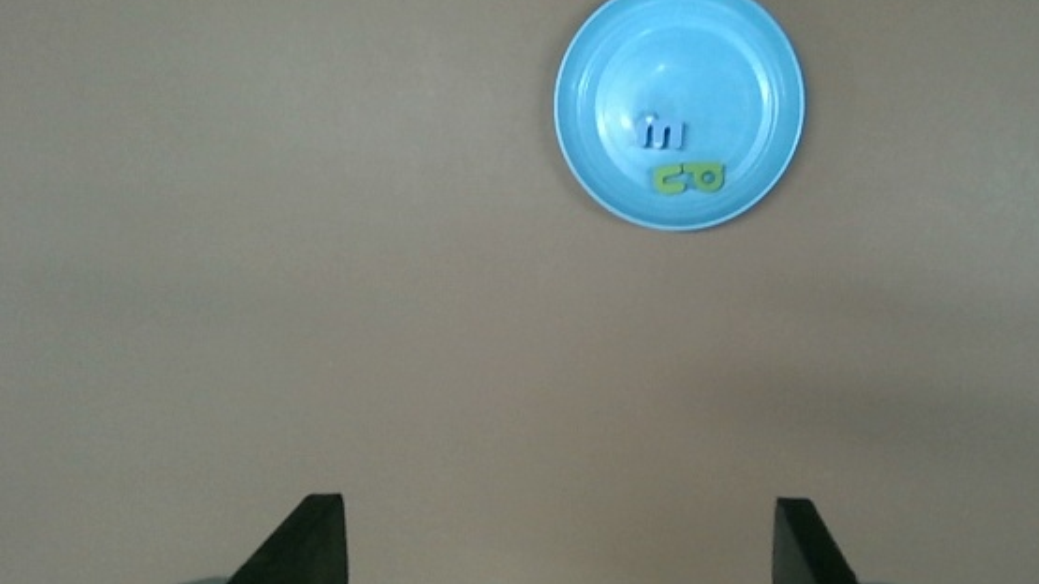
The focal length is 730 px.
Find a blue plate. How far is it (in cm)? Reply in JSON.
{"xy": [680, 79], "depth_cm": 59.7}
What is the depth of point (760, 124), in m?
0.594
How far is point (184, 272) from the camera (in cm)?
64.4
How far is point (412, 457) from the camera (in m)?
0.647
